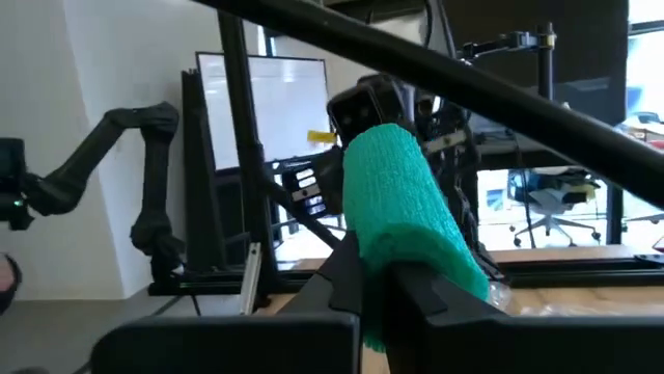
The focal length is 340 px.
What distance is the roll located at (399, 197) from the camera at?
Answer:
10 cm.
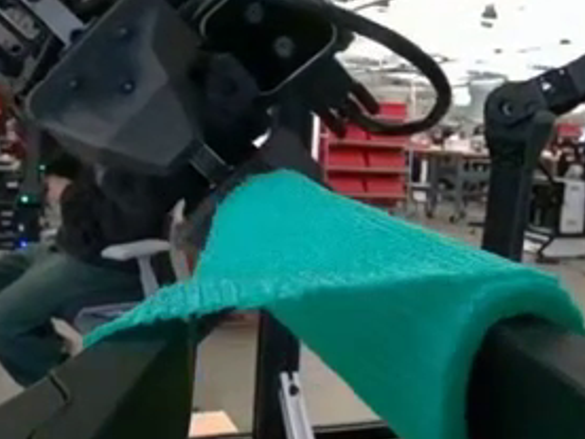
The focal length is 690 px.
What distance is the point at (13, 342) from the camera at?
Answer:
239 cm.
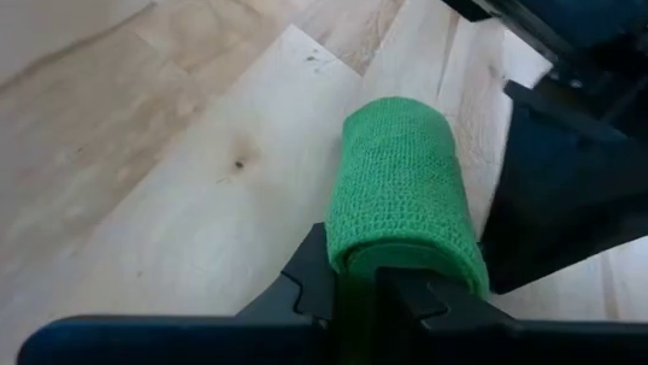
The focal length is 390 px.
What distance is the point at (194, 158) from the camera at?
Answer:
12 cm.
